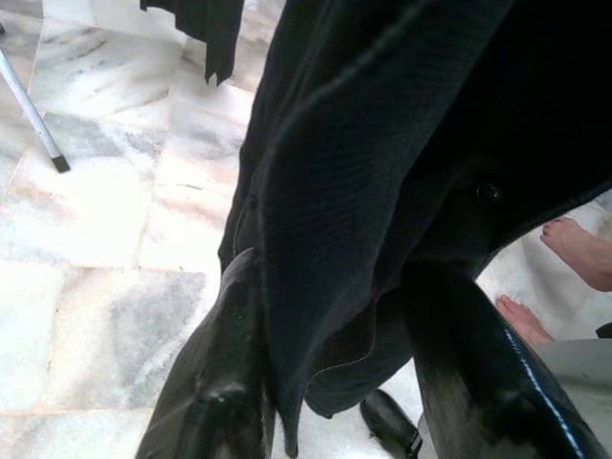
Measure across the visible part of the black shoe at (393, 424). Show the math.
Actual size ≈ 6.3 cm
Opposite edges: (378, 438), (405, 415)
Size in the image = √((405 - 378)² + (438 - 415)²) = 35 px
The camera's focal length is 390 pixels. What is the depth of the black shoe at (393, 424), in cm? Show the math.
Distance = focal length · actual size / size in the image = 390 · 6.3 / 35 = 70.2 cm
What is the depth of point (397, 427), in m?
0.683
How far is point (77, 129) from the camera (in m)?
0.862
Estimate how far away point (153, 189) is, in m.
0.832
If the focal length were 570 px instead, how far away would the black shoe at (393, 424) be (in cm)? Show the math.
Distance = focal length · actual size / size in the image = 570 · 6.3 / 35 = 102.6 cm
